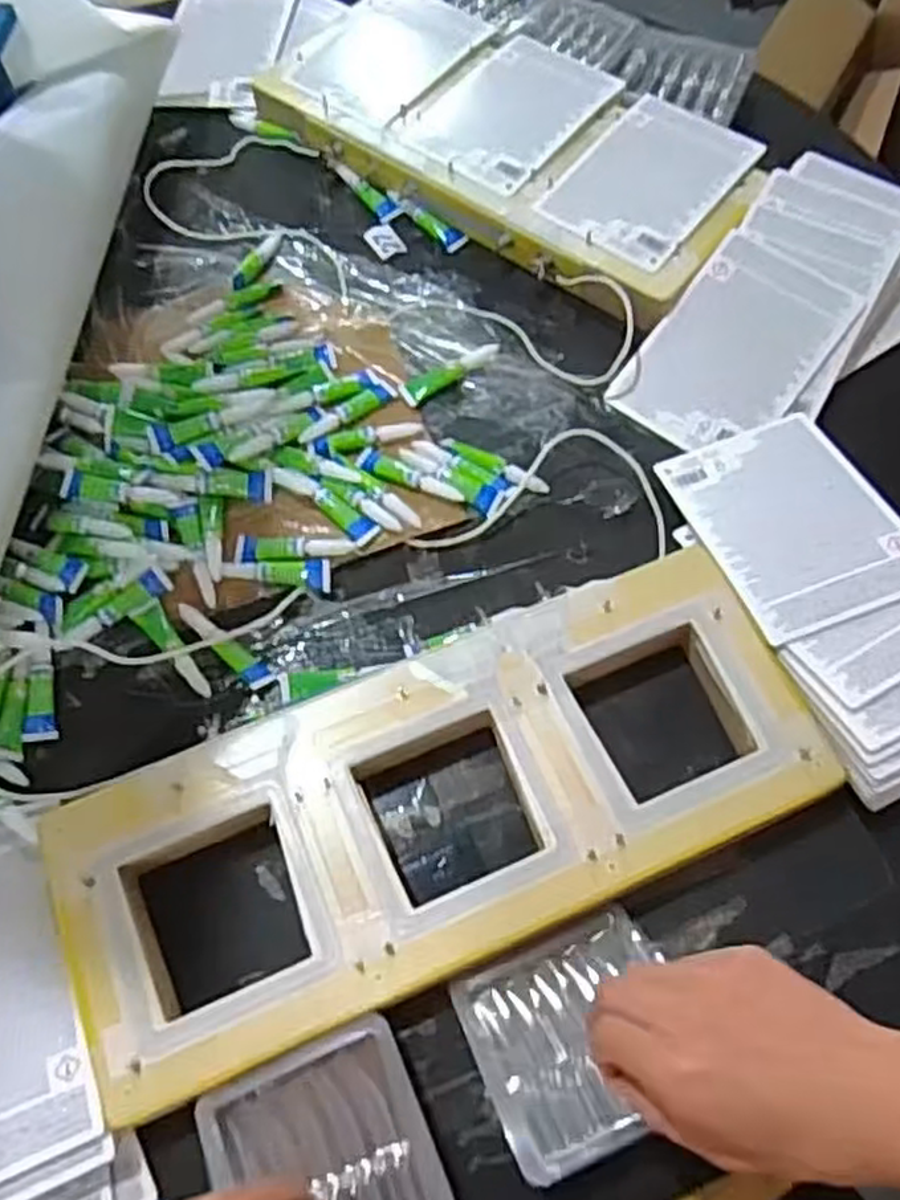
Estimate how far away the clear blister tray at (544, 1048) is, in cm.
45.5
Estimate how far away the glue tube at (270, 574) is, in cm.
59.4
